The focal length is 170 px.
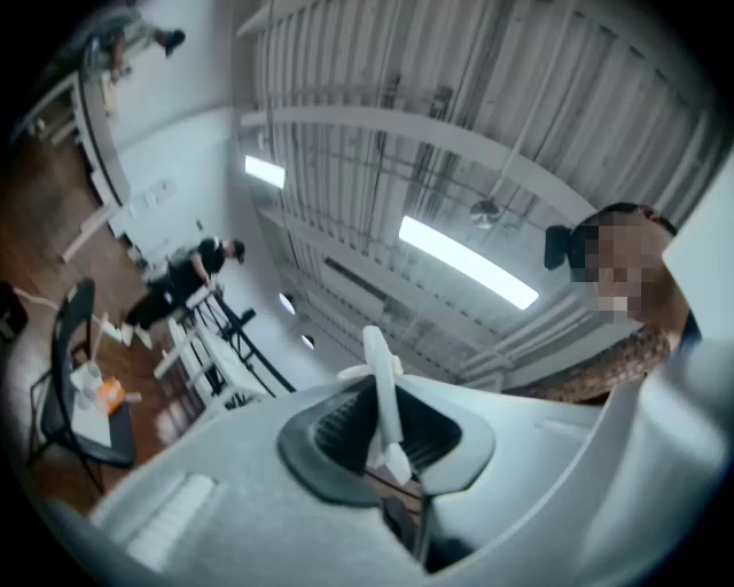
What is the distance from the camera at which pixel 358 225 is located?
2.25 metres

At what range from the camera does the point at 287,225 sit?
280.6cm

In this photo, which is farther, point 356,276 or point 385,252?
point 356,276

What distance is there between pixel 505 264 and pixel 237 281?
16.133 feet

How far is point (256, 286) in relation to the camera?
3.99 m

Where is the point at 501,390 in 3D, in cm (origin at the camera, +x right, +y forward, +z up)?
(160.5, 169.8, -123.7)

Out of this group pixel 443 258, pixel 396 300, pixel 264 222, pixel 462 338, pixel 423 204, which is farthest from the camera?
pixel 264 222

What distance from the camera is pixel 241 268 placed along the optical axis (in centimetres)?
341.1

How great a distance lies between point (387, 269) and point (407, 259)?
35.4 cm

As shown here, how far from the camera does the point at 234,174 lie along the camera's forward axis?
88.81 inches

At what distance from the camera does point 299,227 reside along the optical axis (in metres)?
2.79

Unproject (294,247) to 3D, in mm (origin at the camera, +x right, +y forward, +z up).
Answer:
(-1818, 3698, 1032)

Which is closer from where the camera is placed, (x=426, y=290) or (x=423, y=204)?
(x=423, y=204)

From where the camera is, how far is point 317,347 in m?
5.07

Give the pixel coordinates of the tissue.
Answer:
(380, 378)

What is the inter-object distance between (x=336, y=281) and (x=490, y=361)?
261.1 cm

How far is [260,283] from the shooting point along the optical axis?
406.2 centimetres

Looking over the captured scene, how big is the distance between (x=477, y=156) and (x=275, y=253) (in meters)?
4.45
